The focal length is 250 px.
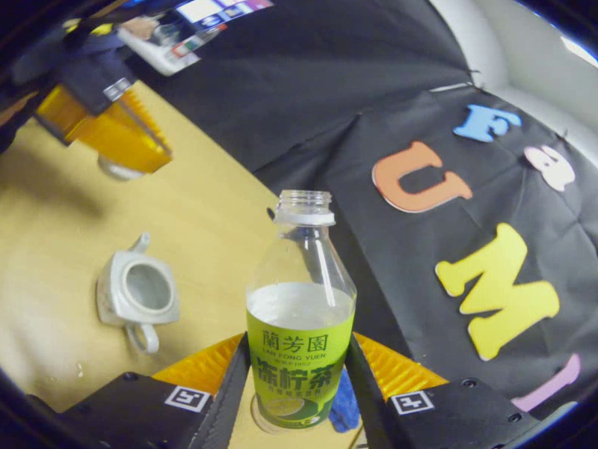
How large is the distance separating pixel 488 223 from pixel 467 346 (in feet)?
1.401

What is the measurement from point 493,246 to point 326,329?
0.711 m

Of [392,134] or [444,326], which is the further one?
[392,134]

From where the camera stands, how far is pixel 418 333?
510 mm

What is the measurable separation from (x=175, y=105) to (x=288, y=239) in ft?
3.750

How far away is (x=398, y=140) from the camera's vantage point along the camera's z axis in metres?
0.892

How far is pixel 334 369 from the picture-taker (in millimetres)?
113

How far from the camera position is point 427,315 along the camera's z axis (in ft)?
1.724

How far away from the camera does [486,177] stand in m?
0.657

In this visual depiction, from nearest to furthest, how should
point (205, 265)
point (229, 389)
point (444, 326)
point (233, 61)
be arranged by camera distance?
point (229, 389) < point (205, 265) < point (444, 326) < point (233, 61)

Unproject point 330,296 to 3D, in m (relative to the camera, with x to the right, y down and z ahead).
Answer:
(0.016, 0.041, 0.114)

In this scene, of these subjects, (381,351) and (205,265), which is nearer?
(381,351)

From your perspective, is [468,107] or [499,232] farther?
[468,107]

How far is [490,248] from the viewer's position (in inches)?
21.12

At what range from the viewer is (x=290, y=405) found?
0.109 m

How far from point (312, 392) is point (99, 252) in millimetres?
285

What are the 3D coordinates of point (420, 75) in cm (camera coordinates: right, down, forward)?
(63.5, -91.1, 91.1)

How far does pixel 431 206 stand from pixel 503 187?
0.320 m

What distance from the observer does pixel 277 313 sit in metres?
0.108

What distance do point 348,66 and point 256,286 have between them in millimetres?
1064

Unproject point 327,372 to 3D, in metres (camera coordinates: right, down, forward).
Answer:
(0.016, 0.094, 0.110)

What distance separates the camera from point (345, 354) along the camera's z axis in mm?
120

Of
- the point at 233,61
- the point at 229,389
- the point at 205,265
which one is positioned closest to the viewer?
the point at 229,389
